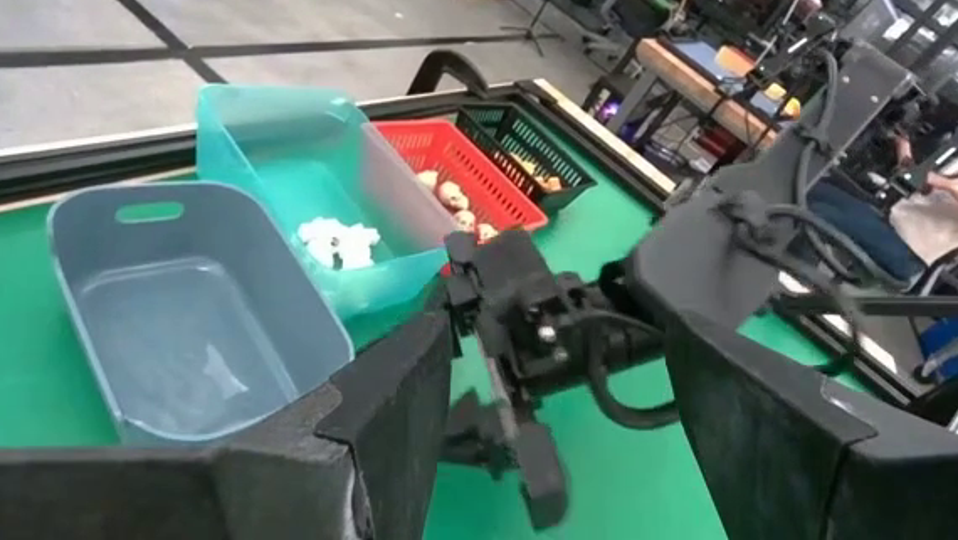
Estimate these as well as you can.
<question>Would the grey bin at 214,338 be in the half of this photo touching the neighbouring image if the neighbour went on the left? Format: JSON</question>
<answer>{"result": "yes"}</answer>
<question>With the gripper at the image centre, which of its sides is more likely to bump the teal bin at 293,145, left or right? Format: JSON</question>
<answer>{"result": "left"}</answer>
